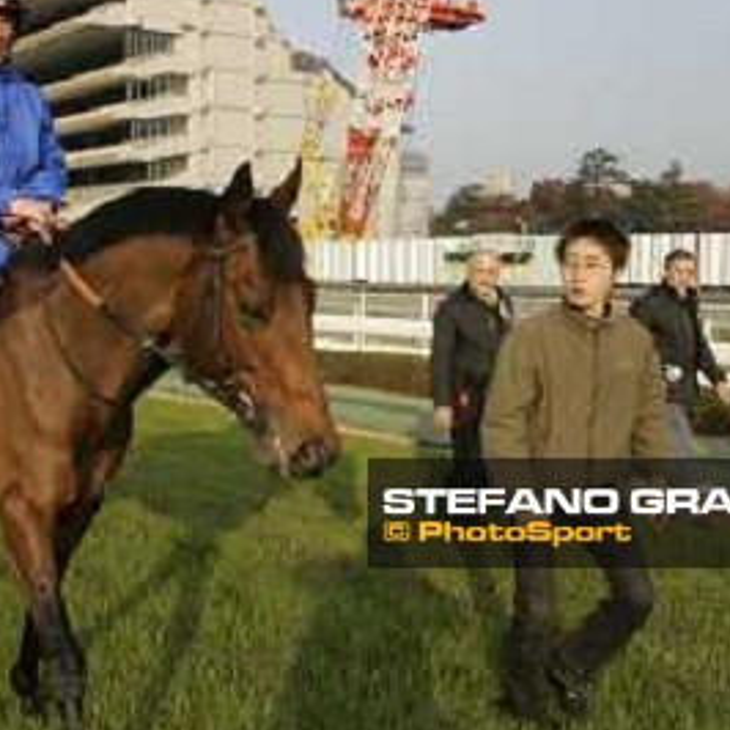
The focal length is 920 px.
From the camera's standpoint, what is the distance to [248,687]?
12.8 feet

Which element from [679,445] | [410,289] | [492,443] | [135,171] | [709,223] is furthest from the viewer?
[709,223]

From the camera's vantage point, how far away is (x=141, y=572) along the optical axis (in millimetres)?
5367

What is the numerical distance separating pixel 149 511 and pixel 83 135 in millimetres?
54987

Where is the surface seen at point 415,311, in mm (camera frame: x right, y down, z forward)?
(972, -1121, 19466)

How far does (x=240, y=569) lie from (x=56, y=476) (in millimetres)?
2563

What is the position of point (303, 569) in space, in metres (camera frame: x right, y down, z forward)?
(-0.39, 1.24, 5.63)

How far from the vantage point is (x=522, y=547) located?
410 cm

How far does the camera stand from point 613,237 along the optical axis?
157 inches

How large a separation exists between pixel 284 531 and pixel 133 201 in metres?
3.79

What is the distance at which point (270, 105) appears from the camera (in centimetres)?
5787

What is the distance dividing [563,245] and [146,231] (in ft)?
5.71

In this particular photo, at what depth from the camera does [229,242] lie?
284cm

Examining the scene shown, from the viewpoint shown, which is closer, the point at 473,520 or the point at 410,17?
the point at 473,520

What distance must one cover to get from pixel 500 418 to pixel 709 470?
5.70m

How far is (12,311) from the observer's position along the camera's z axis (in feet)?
11.0

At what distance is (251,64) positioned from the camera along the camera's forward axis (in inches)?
2110

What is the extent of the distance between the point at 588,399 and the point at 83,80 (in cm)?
5486

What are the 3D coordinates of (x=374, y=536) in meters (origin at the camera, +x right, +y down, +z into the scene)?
(0.04, 1.14, 6.23)

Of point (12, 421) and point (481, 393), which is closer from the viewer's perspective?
point (12, 421)

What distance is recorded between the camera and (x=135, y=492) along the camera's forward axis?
7.35m

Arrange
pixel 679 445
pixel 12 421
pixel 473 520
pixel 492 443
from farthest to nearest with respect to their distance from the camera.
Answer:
pixel 679 445, pixel 473 520, pixel 492 443, pixel 12 421

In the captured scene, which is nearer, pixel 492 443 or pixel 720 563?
pixel 492 443
